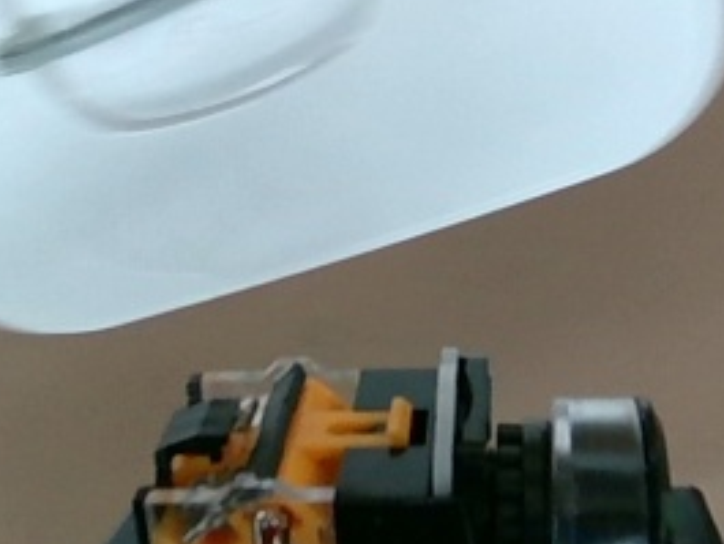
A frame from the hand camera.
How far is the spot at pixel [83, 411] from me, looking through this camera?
Estimated at 69.0 centimetres.

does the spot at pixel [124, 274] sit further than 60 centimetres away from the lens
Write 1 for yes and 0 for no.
0

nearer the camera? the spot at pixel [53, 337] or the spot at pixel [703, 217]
The spot at pixel [703, 217] is closer.

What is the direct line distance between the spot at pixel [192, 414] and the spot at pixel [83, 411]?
Somewhere around 56.4 centimetres.

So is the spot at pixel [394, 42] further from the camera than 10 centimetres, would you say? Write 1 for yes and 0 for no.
1

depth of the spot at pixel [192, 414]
About 15.0 centimetres.

